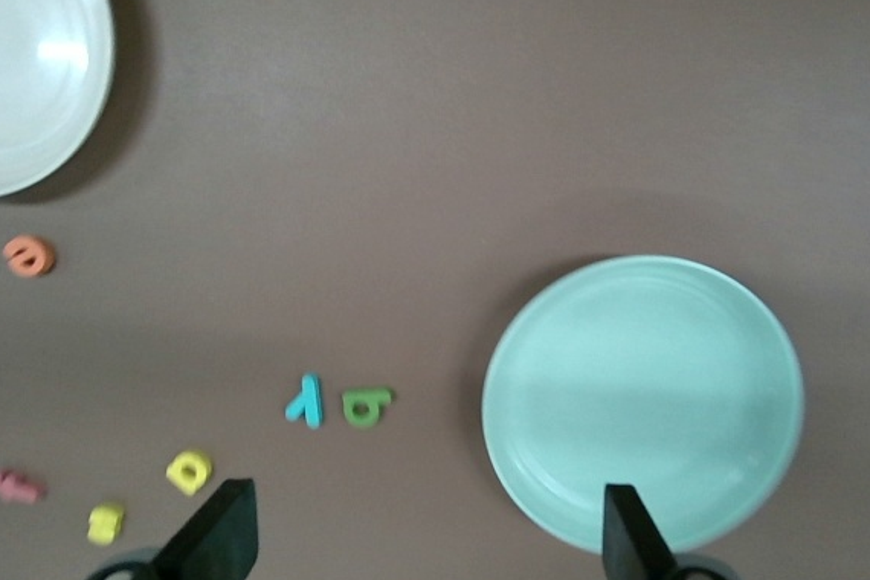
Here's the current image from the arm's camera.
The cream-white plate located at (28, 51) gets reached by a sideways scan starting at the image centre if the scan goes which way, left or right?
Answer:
left
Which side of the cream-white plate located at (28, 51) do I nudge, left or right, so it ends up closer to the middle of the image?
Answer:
left
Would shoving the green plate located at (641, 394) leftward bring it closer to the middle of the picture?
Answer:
yes
